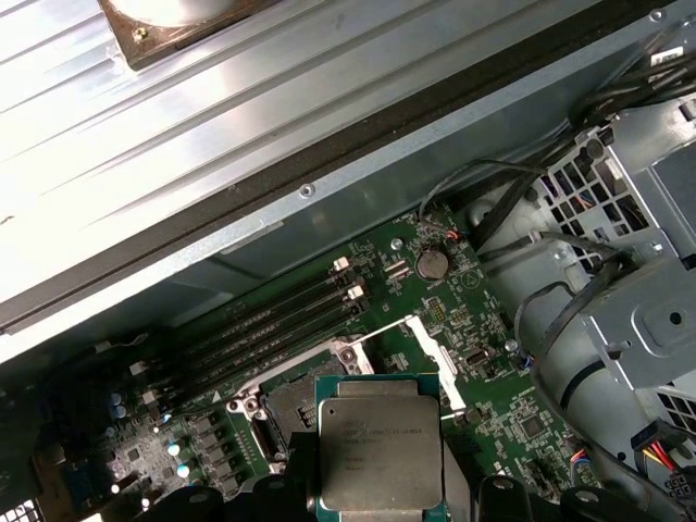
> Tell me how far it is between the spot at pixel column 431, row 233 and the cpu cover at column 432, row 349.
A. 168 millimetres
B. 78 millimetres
B. 78 millimetres
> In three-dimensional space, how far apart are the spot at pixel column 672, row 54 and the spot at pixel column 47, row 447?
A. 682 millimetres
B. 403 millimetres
B. 403 millimetres
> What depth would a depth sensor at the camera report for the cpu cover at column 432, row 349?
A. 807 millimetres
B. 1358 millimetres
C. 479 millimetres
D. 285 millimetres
D. 285 millimetres
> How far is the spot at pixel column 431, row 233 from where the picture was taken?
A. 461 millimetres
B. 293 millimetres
B. 293 millimetres
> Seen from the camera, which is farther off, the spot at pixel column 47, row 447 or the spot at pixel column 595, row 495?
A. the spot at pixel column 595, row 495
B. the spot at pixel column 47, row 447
B. the spot at pixel column 47, row 447
